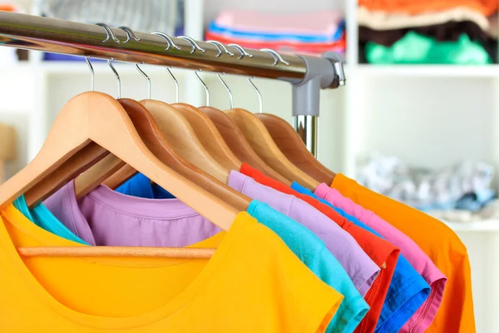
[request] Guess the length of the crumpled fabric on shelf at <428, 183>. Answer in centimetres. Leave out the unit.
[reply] 32
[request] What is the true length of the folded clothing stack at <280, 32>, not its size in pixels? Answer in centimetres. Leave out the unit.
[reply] 32
